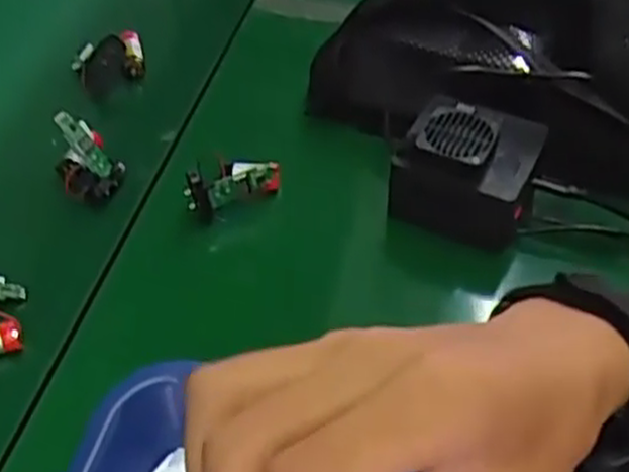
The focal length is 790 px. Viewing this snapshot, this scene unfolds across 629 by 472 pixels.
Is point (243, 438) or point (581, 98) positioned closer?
point (243, 438)

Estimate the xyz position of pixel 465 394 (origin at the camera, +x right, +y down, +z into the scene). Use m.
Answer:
(0.037, 0.039, 0.191)

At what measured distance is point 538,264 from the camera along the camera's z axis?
1.562 feet

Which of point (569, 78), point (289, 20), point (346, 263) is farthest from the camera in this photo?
point (289, 20)

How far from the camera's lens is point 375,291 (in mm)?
528

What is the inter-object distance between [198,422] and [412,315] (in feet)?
1.105

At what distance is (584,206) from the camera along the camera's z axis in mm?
466

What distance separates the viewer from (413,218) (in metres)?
0.482

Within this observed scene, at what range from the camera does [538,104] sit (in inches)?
18.36

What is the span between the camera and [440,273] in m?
0.493

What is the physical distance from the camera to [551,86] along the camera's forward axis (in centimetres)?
46.0

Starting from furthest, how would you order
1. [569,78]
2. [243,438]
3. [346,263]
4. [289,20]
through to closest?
[289,20], [346,263], [569,78], [243,438]

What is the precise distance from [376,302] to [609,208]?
0.162 metres

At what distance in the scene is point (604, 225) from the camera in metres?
0.461

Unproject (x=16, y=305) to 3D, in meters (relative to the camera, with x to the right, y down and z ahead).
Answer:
(-0.167, 0.039, 0.449)

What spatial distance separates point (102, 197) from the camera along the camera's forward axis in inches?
19.81

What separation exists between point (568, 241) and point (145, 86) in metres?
0.321

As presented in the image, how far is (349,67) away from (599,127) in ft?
0.547

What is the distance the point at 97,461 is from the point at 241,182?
0.196m

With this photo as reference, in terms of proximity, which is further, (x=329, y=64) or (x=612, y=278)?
(x=329, y=64)

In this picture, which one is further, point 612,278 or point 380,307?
point 380,307

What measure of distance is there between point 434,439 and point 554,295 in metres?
0.108

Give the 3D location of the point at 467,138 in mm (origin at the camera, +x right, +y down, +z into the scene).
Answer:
(88, -55, 453)
